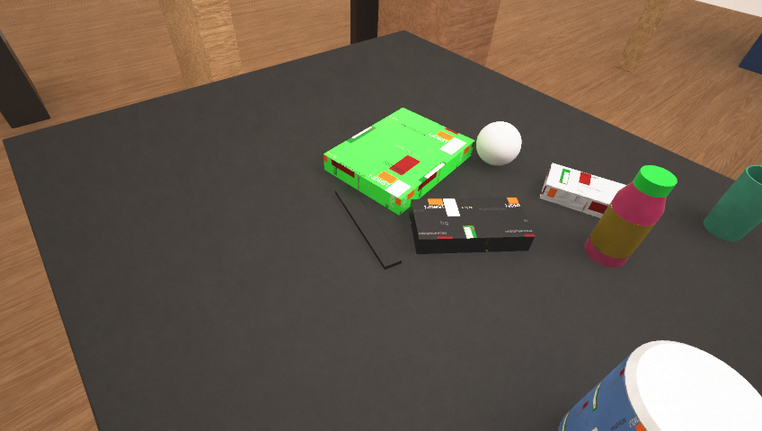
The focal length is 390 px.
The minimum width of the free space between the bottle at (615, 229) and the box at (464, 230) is 6.4 cm.
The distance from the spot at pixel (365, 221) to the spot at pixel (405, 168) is 8.7 cm.
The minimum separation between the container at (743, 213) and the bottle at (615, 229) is 12.0 cm.
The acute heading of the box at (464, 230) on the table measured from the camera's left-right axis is 5°.
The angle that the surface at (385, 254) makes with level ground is 0°.
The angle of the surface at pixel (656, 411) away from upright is 90°.
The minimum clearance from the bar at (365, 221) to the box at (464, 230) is 2.0 cm.
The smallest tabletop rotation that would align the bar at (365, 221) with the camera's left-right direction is 63°.
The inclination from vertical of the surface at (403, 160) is 90°.
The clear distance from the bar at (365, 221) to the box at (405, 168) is 0.4 cm.
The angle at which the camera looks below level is 45°.
